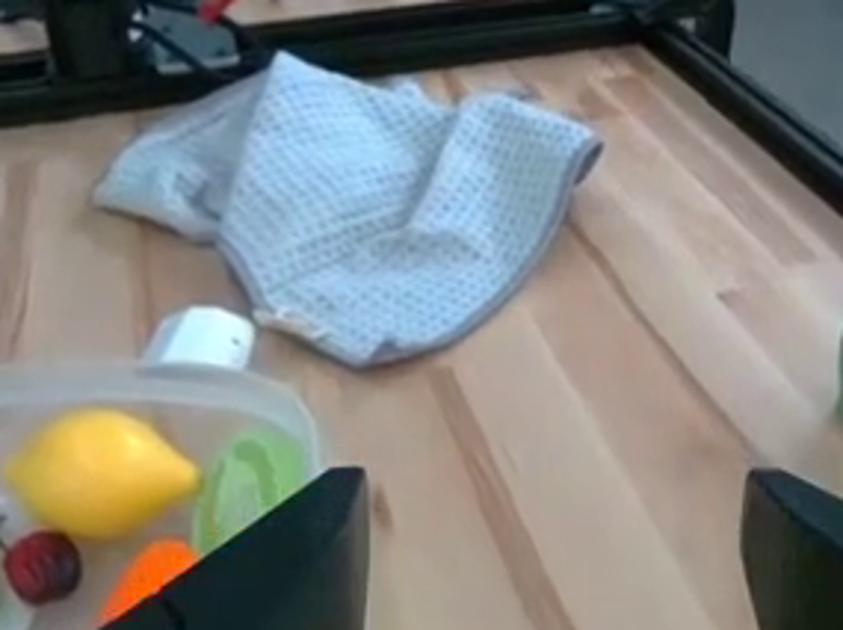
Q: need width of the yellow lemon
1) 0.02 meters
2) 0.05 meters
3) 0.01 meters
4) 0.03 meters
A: 2
